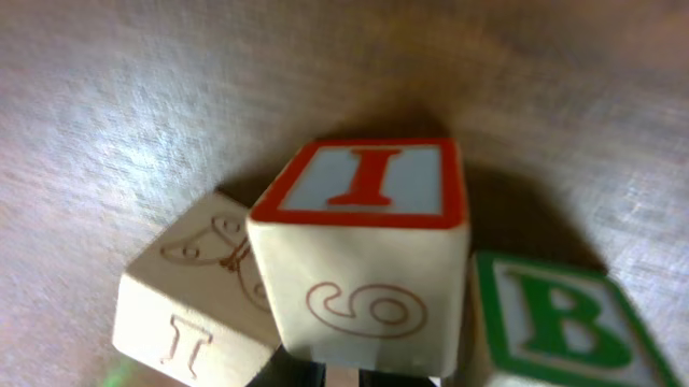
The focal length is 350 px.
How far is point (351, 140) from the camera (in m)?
0.071
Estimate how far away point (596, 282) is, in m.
0.068
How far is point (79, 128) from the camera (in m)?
0.087
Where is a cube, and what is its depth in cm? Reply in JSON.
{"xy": [357, 221], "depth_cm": 4.5}
